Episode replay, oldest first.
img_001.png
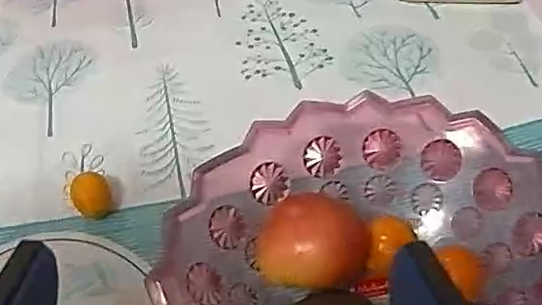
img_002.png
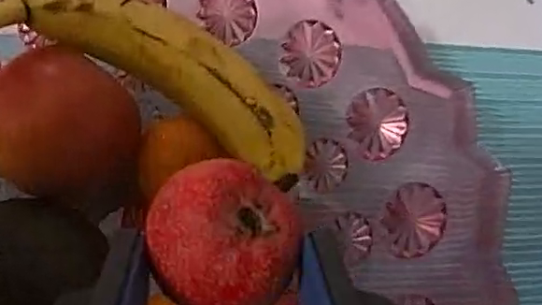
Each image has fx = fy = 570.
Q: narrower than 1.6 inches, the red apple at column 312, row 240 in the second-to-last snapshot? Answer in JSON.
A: {"estimate": false}
